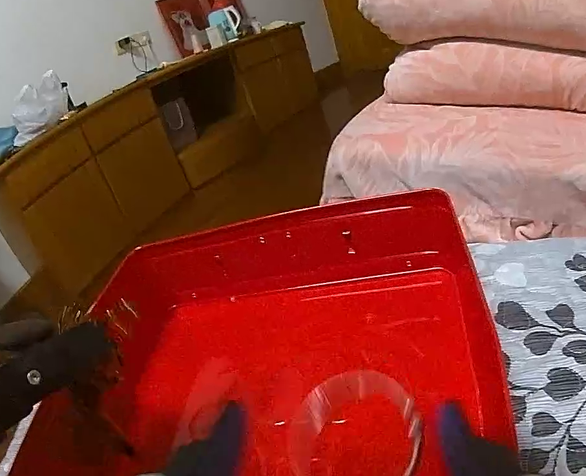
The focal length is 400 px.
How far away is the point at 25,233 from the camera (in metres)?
1.288

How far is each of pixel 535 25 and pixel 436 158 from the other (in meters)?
0.339

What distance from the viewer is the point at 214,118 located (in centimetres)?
218.6

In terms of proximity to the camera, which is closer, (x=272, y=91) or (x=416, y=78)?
(x=416, y=78)

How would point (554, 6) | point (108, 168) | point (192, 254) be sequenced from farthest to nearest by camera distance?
1. point (108, 168)
2. point (554, 6)
3. point (192, 254)

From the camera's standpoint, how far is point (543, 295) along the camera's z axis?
22.5 centimetres

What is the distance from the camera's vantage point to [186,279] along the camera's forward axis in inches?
12.67

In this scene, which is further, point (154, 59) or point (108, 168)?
point (154, 59)

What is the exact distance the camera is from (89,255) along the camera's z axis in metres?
1.470

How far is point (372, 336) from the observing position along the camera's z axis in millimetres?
248

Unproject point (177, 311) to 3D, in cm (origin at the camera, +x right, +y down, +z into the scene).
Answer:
(-10.3, 6.2, 33.7)

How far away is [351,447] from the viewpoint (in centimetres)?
18.6

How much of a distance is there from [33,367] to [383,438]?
6.67 inches

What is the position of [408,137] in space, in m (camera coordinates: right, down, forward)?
(0.194, -0.181, 0.661)

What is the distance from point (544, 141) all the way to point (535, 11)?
0.254 m

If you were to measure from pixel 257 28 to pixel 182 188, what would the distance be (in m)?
1.201

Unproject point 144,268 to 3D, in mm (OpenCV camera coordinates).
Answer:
(-123, 21, 313)

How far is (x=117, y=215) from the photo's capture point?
5.140ft

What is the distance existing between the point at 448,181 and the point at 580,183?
211mm

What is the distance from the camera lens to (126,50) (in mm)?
1959

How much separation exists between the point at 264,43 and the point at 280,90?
328mm

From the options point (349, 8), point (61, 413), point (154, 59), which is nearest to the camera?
point (61, 413)

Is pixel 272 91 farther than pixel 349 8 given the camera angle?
No
